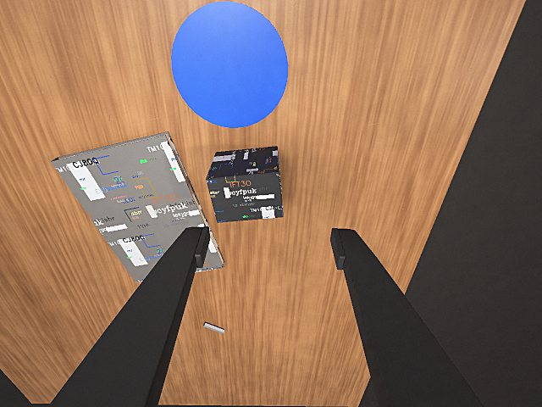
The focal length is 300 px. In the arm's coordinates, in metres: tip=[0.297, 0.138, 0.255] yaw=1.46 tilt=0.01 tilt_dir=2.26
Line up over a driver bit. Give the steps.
Driver bit: at (213, 327)
Spot straight below the gripper: (270, 112)
Offset right in the image ≈ -0.083 m
Offset up in the image ≈ -0.322 m
Image right, in the arm's axes = (cos(yaw), sin(yaw)) = (cos(1.46), sin(1.46)) = (0.111, 0.994)
Image up, in the arm's axes = (-sin(yaw), cos(yaw)) = (-0.994, 0.111)
Move = offset right · image right + offset up · image up = -0.083 · (0.111, 0.994) + (-0.322) · (-0.994, 0.111) = (0.311, -0.118) m
Goal = tip + move = (0.297, 0.138) + (0.311, -0.118) = (0.608, 0.020) m
Length of the move = √(0.311² + (-0.118)²) = 0.333 m
Lined up before the move (within 0.02 m)? 0.333 ≥ 0.02, so no
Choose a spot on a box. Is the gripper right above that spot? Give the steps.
Box: at (246, 185)
Spot straight below the gripper: (270, 112)
Offset right in the image ≈ -0.021 m
Offset up in the image ≈ -0.047 m
Image right, in the arm's axes = (cos(yaw), sin(yaw)) = (cos(1.46), sin(1.46)) = (0.111, 0.994)
Image up, in the arm's axes = (-sin(yaw), cos(yaw)) = (-0.994, 0.111)
Move = offset right · image right + offset up · image up = -0.021 · (0.111, 0.994) + (-0.047) · (-0.994, 0.111) = (0.044, -0.026) m
Goal = tip + move = (0.297, 0.138) + (0.044, -0.026) = (0.341, 0.112) m
Length of the move = √(0.044² + (-0.026)²) = 0.051 m
Lined up (within 0.02 m)? 0.051 ≥ 0.02, so no
